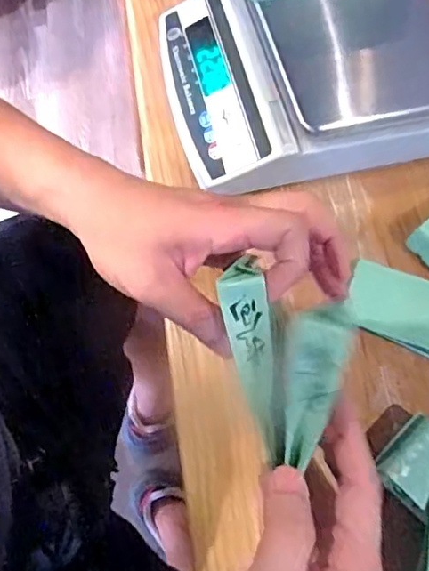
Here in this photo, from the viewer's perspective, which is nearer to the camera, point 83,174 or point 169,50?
point 83,174

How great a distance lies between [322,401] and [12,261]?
1.361 feet

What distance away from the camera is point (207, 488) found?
418 mm

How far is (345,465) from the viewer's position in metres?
0.288

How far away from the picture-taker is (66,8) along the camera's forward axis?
1384mm

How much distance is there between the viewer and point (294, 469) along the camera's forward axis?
28.6 centimetres

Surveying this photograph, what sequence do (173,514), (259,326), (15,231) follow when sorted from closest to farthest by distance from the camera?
(259,326), (15,231), (173,514)

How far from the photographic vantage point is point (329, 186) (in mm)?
488

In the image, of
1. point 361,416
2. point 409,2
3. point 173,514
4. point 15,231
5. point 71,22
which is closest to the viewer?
point 361,416

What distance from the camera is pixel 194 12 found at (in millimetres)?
498

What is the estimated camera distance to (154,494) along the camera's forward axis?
958 mm

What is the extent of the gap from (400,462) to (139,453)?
0.717m

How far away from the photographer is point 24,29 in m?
1.397

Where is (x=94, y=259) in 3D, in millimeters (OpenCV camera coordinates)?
(-67, -15, 307)

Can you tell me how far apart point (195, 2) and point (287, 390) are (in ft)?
1.251

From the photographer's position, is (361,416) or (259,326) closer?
(259,326)

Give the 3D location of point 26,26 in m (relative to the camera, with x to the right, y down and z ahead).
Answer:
(-0.499, -0.687, 1.395)

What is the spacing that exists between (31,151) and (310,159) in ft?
0.752

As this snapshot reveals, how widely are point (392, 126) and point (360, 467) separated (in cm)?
27.7

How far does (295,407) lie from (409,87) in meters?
0.344

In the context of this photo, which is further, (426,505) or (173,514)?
(173,514)

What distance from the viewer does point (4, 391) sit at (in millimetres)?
537

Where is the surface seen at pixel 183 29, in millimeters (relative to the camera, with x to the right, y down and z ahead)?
(-29, -239, 502)
